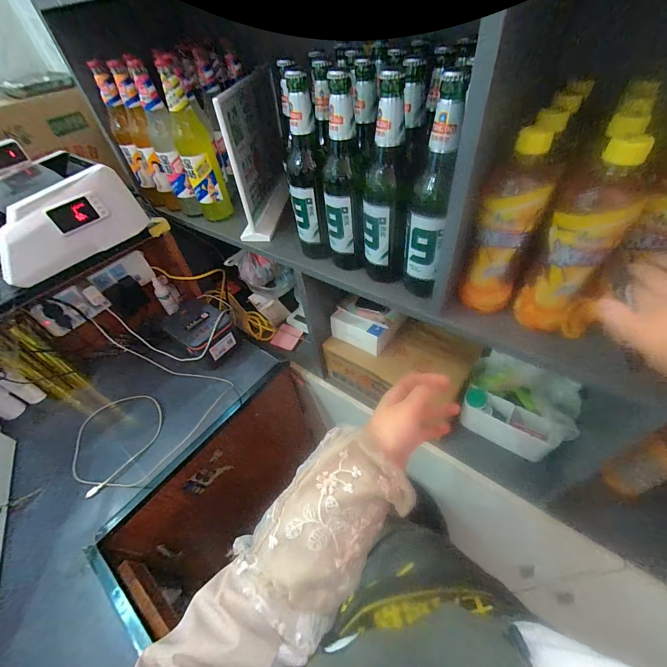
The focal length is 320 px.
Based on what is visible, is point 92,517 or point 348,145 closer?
point 348,145

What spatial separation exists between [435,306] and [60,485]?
798 mm

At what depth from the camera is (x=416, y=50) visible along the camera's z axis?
1.571 ft

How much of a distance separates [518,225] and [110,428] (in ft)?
2.961

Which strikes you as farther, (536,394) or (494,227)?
(536,394)

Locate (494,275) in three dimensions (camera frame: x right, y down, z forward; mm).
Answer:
(204, -73, 399)

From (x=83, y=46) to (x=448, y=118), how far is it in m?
0.690

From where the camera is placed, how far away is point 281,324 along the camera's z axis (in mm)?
973

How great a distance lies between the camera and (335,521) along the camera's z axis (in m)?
0.251

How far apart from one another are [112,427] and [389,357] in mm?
674

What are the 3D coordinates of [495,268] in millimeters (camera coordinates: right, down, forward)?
(202, -81, 393)

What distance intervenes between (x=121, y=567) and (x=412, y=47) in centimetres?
106.2

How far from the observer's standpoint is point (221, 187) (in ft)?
2.212

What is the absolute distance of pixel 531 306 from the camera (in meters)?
0.399

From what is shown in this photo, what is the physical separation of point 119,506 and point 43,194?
1.931 feet

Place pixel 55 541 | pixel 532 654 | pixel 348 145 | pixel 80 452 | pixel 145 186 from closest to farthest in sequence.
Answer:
pixel 532 654, pixel 348 145, pixel 55 541, pixel 80 452, pixel 145 186

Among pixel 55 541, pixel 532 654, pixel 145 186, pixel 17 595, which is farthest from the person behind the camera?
pixel 145 186

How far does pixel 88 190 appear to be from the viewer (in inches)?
22.82

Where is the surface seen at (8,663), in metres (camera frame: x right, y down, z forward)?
(-0.490, 0.497, 0.475)

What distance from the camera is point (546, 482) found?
0.665m

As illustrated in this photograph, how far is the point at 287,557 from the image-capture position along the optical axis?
0.807 feet

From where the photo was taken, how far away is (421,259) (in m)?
0.431

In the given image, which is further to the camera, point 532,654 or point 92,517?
point 92,517
